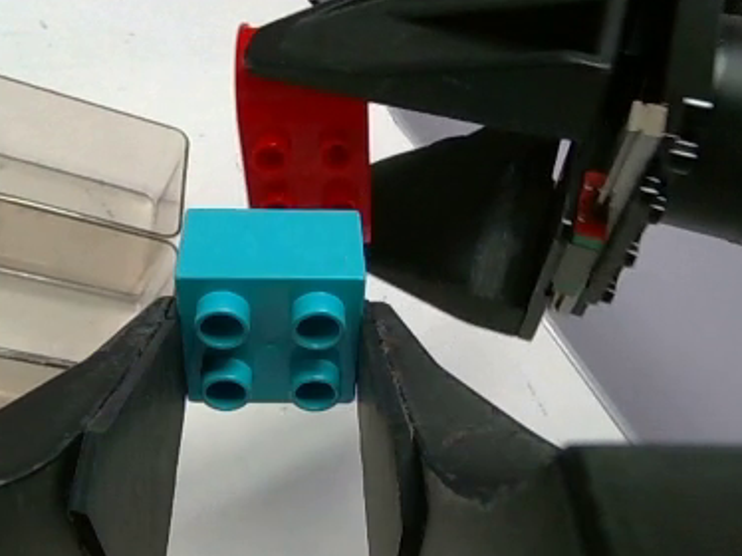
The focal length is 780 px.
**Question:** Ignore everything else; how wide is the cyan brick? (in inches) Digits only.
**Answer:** 1.2

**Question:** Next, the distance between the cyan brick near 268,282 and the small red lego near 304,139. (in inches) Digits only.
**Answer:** 2.7

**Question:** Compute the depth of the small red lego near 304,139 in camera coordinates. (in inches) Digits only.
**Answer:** 7.5

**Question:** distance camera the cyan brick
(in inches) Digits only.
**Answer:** 5.1

